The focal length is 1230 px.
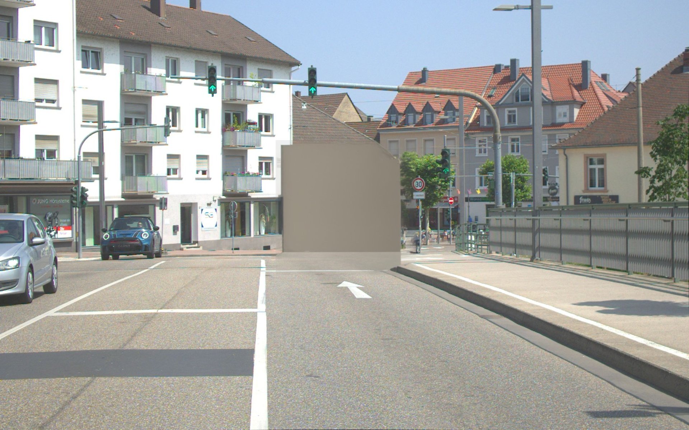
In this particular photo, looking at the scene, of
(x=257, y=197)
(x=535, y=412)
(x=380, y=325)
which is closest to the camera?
(x=535, y=412)

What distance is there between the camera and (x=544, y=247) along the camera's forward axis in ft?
97.0

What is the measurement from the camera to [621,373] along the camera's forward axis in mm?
11163

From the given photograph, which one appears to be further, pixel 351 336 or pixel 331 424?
pixel 351 336

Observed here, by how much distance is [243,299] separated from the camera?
63.6 ft

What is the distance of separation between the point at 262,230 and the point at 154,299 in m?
59.2

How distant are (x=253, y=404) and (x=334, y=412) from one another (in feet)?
2.37

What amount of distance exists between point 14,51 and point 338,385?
50.7 m

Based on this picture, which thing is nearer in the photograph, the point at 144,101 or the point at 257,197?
the point at 144,101

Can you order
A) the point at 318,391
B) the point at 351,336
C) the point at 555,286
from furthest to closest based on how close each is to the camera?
the point at 555,286 > the point at 351,336 > the point at 318,391

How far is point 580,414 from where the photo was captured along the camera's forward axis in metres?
8.94

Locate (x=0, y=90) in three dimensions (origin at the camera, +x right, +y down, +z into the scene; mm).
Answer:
(-16299, -5731, 58723)

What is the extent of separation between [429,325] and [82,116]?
50503mm

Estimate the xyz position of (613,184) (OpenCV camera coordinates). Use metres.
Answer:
(16.11, -1.57, 73.12)

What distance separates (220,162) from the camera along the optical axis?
7506 centimetres

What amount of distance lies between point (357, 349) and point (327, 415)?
3.88 meters

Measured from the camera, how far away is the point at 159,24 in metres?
72.3

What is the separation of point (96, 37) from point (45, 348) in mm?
54798

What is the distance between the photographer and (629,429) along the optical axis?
8.34 m

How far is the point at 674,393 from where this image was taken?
388 inches

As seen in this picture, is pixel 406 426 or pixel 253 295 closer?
pixel 406 426

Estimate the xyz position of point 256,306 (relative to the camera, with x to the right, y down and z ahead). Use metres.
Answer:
(-1.26, 1.40, 17.93)

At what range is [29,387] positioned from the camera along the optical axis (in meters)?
10.1
